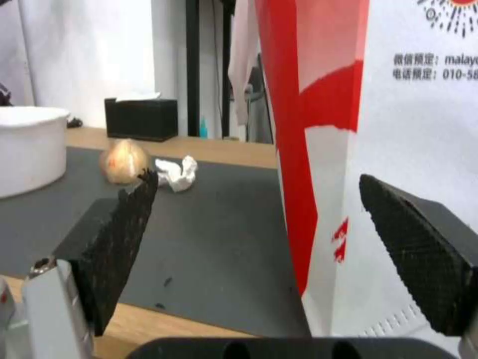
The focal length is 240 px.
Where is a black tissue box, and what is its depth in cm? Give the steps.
Location: (142, 118)
Edge pixels: (105, 119), (177, 120)
Size in the image = √((177 − 105)² + (120 − 119)²) = 72 px
Actual size ≈ 24.3 cm
Distance from the camera = focal length × actual size / size in the image = 240 × 24.3 / 72 = 81.0 cm
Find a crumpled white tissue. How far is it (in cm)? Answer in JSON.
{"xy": [177, 172], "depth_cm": 43.6}
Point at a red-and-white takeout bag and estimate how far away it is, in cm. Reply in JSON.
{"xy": [389, 124], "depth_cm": 14.6}
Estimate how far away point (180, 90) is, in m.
1.105
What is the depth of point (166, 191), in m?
0.440
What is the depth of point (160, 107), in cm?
79.6
